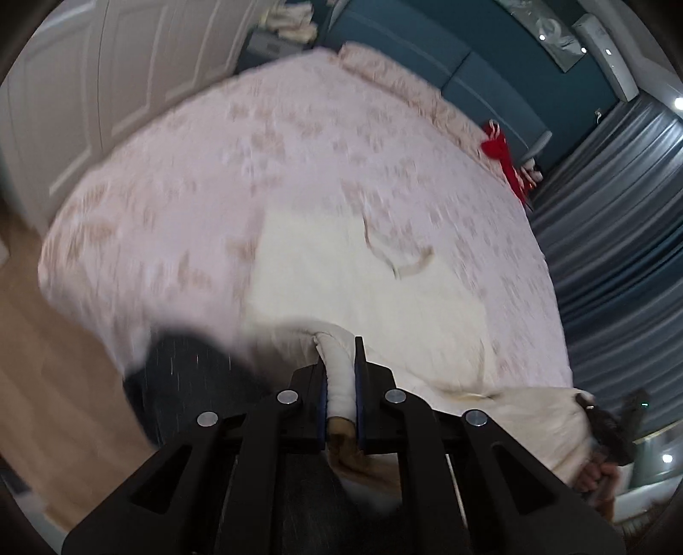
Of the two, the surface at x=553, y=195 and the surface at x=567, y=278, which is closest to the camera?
The surface at x=567, y=278
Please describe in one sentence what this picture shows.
A black gripper holds part of a pale garment spread out on a patterned bed, while another gripper at the right holds the fabric as well, in a bedroom with wardrobe doors and long curtains.
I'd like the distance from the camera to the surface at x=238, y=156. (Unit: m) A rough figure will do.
About 0.47 metres
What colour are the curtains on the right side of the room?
Bluish grey
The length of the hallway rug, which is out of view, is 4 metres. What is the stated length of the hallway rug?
4 metres
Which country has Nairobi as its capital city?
Kenya
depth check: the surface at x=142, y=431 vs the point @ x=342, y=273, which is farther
The point @ x=342, y=273
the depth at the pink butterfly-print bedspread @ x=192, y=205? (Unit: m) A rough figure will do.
About 0.36 metres
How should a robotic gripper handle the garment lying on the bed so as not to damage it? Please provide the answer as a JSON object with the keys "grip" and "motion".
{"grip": "Pinch a fold of the fabric gently but firmly", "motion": "Lift slowly and avoid pulling sharply, so that the fabric does not stretch or tear"}
